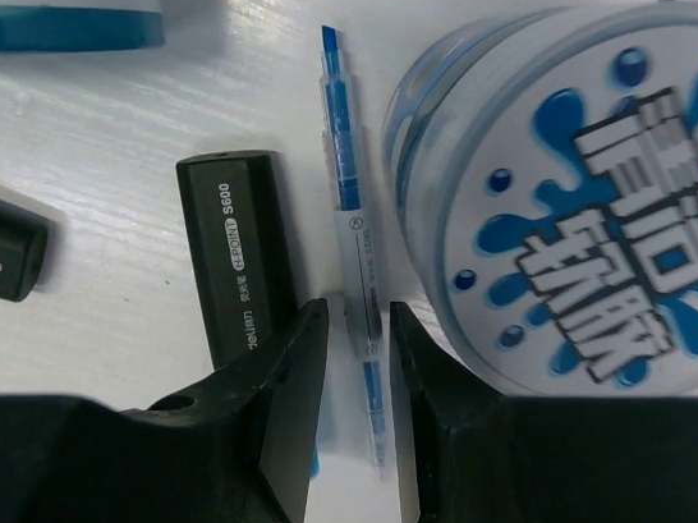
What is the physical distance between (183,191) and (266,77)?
0.04 m

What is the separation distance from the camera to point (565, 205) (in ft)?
0.23

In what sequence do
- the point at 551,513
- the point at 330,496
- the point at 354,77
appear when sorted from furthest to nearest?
1. the point at 330,496
2. the point at 354,77
3. the point at 551,513

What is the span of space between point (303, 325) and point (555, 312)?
2.43 inches

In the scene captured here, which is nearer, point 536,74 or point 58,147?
point 536,74

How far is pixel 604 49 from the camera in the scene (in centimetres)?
6.0

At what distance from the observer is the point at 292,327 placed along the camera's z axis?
119mm

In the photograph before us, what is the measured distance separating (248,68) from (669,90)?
9.6cm

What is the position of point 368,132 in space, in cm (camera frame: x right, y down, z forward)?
(0.5, -3.4, 13.2)

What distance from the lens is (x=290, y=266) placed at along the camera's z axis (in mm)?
144

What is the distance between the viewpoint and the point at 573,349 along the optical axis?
0.08 metres

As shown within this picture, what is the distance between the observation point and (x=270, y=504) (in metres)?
0.08

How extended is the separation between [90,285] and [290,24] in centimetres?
9.4

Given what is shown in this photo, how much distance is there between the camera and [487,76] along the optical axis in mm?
70

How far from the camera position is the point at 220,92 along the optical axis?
0.420 feet

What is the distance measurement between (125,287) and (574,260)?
126 millimetres

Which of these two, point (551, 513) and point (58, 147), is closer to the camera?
point (551, 513)

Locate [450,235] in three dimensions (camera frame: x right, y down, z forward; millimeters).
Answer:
(14, -4, 70)

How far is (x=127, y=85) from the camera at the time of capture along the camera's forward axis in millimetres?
127

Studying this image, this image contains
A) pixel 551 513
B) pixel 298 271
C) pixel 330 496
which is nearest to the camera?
pixel 551 513

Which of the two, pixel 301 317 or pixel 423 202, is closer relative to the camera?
pixel 423 202

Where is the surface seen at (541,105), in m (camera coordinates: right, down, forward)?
(0.025, -0.020, 0.063)

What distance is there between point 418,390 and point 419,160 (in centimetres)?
3.7
